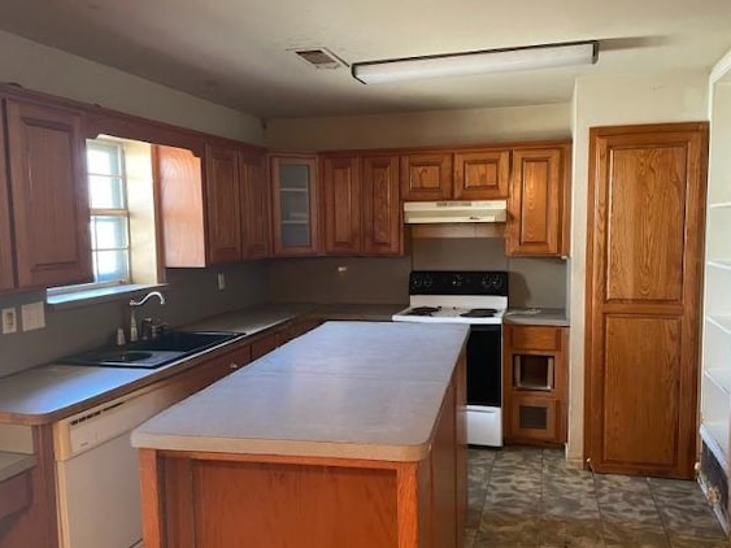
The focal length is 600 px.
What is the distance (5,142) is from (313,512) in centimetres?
175

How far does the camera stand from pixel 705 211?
331 cm

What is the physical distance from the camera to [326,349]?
2562mm

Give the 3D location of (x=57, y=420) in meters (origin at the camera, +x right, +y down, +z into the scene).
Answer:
(-1.09, 0.52, 2.15)

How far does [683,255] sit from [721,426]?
96cm

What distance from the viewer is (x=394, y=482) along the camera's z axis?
1540 millimetres

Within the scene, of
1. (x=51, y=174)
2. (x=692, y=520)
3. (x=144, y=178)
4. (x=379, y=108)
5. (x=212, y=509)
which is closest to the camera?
(x=212, y=509)

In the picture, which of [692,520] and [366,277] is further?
[366,277]

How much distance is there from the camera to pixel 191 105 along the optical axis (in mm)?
3913

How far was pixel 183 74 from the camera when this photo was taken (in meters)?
3.36

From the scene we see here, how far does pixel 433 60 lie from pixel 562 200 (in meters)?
1.40

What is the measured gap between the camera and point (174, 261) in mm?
3597

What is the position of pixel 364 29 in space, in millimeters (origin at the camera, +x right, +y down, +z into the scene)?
(-5, -1065, 2633)

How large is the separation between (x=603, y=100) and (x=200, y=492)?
3.04m

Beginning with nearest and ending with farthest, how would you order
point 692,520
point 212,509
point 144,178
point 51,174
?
point 212,509, point 51,174, point 692,520, point 144,178

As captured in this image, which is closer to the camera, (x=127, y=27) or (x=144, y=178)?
(x=127, y=27)

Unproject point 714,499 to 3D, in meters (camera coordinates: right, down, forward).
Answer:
(1.82, 1.18, 3.08)

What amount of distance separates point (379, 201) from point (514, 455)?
1.96 m

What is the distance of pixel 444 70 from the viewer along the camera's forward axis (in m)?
3.16

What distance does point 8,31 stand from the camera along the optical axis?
8.55ft

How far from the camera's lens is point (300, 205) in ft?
14.6

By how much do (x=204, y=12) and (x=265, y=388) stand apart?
59.3 inches
